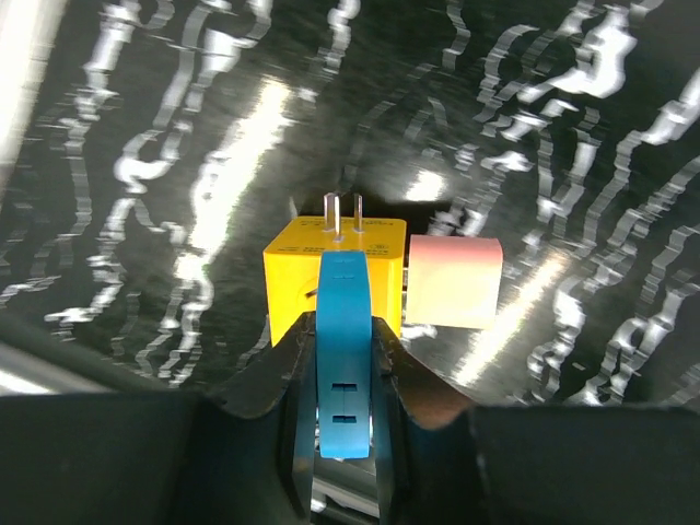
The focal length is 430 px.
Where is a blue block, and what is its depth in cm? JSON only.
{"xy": [343, 303], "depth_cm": 11.9}
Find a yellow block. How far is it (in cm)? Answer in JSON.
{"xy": [292, 256], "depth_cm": 17.1}
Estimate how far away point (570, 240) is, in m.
0.246
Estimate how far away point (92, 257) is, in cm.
24.2
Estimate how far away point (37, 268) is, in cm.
24.4
